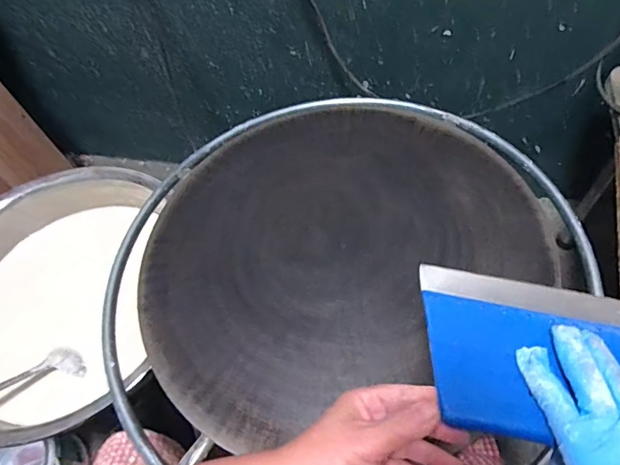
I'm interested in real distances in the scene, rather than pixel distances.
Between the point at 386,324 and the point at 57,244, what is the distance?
86.1 cm

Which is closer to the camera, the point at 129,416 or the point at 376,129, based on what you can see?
the point at 129,416

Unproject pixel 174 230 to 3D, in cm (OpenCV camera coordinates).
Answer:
(-19.9, -0.3, 67.4)

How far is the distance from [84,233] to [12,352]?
28.8 cm

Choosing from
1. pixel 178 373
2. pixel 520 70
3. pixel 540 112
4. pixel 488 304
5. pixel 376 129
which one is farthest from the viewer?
pixel 540 112

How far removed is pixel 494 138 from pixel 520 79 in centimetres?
31.8

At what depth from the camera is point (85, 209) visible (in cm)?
108.4

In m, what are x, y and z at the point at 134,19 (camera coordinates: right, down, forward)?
(-0.403, -0.497, 1.062)

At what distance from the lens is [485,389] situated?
0.324 metres

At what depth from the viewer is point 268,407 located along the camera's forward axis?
534mm

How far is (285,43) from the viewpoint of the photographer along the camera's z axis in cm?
103.5

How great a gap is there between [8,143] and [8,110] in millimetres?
94

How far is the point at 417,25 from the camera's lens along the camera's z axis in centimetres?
92.5

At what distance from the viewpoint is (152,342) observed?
1.982 feet

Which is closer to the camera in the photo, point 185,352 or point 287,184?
point 185,352

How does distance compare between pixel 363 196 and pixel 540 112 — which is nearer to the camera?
pixel 363 196

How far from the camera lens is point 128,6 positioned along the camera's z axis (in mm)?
1032

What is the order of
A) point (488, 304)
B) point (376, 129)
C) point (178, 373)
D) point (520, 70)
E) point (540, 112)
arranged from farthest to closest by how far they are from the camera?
point (540, 112)
point (520, 70)
point (376, 129)
point (178, 373)
point (488, 304)

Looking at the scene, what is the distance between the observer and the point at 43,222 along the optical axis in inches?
41.83

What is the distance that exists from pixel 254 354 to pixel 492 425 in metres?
0.322

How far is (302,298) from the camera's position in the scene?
0.593 m

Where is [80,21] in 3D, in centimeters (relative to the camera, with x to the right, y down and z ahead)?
(-53.7, -49.8, 108.6)

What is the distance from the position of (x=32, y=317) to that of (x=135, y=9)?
0.730 metres
